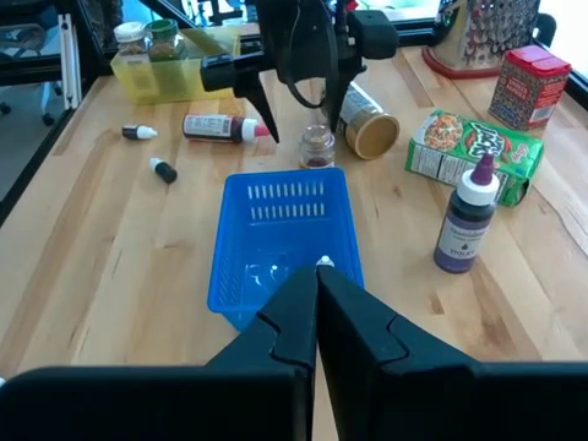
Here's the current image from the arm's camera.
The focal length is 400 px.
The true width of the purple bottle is 32 mm.
